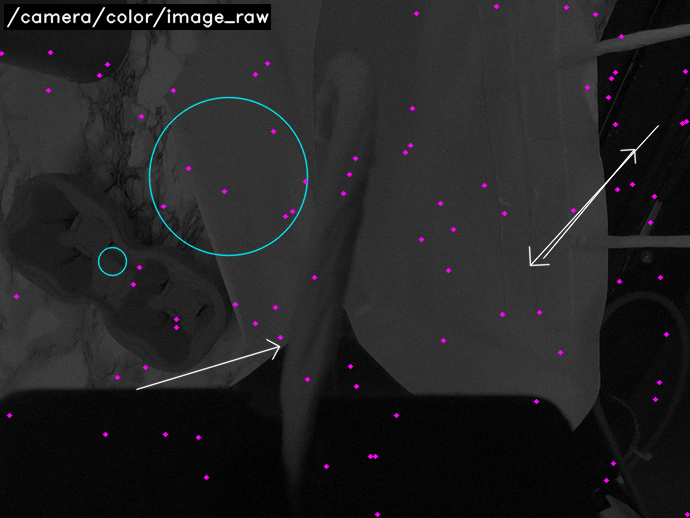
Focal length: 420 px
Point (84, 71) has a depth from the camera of 37.4 centimeters.
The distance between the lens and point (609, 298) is 38.7 centimeters.
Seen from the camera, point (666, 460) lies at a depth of 41.6 centimeters.
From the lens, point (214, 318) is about 38.1 centimeters away.
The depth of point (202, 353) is 38.3 centimeters.
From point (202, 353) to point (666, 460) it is 46.5 centimeters.
